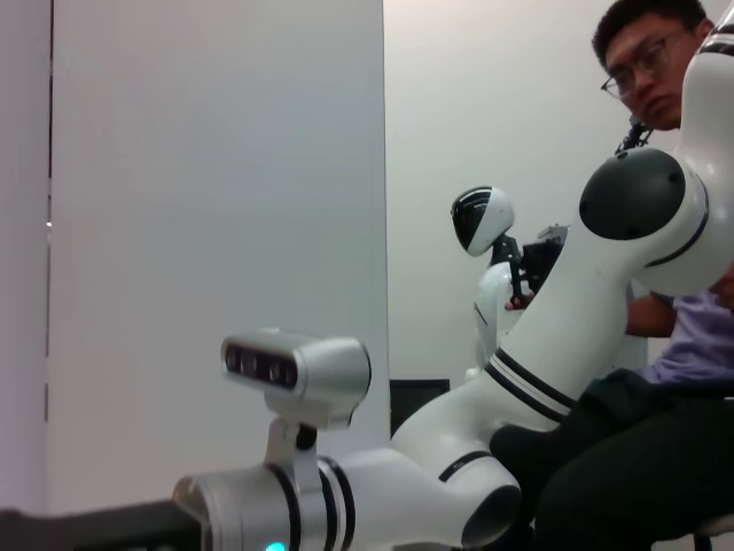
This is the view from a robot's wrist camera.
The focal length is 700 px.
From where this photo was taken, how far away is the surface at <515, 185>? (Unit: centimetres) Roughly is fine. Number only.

268

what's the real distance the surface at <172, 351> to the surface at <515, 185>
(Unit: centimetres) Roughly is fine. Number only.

209

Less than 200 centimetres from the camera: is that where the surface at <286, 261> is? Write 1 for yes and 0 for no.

1

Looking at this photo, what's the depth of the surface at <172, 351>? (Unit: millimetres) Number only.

812

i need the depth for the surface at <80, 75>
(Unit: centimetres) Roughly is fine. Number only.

83

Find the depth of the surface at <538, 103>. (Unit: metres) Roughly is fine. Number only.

2.71

